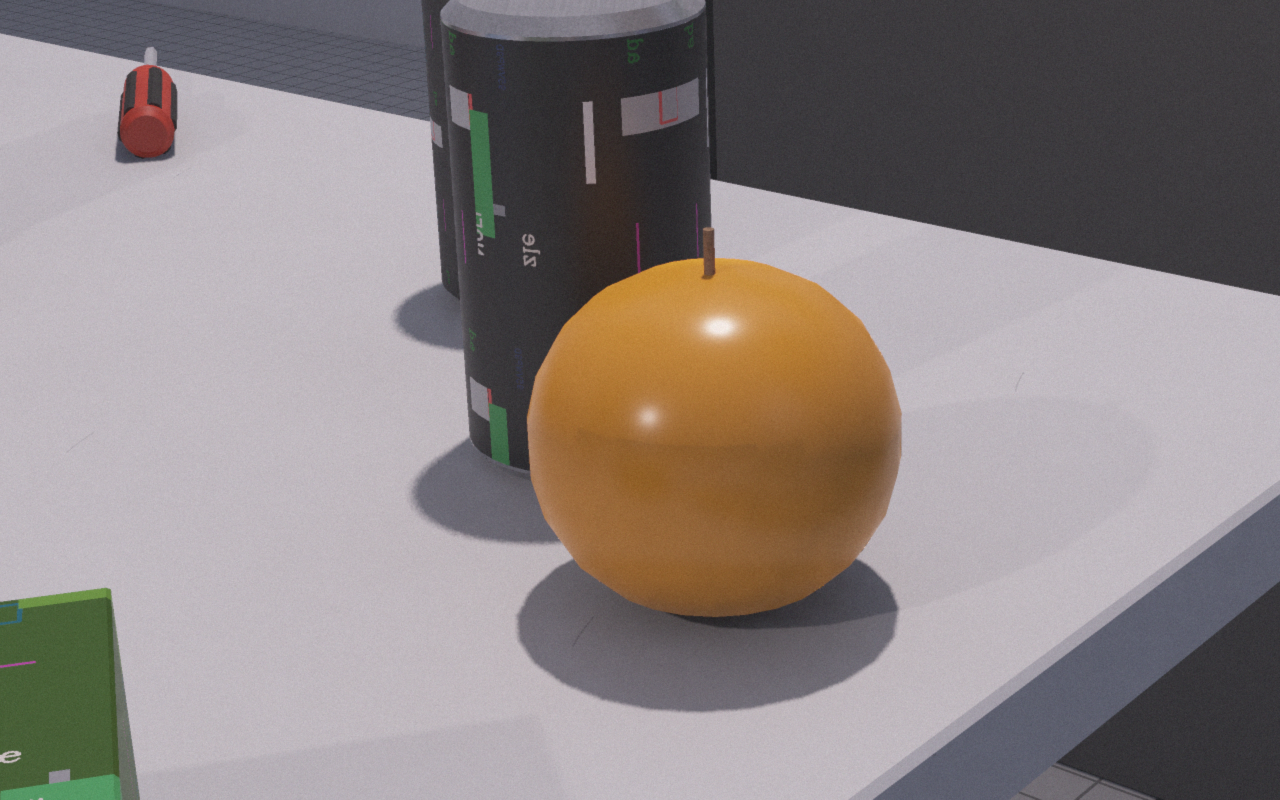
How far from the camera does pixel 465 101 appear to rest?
0.555 metres

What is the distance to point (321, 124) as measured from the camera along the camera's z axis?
3.028ft

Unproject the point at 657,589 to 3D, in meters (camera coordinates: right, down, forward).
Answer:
(0.004, 0.041, 0.489)

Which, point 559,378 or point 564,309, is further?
point 564,309

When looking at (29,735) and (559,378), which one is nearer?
(29,735)

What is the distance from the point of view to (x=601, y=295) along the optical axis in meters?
0.505

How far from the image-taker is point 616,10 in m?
0.541

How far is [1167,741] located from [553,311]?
153.1 centimetres

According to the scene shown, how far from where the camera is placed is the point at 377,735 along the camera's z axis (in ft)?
1.546

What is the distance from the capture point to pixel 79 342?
0.696 m

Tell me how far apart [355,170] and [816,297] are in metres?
0.397

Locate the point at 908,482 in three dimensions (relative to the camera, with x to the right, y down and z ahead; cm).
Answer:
(6.8, 2.1, 57.9)

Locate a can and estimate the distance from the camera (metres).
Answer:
(565,175), 0.548 metres

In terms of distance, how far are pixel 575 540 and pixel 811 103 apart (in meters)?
1.559

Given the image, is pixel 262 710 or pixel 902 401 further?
pixel 902 401

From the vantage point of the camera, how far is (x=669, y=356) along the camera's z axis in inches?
18.73

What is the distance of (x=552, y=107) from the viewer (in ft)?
1.778

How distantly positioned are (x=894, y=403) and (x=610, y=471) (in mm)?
68
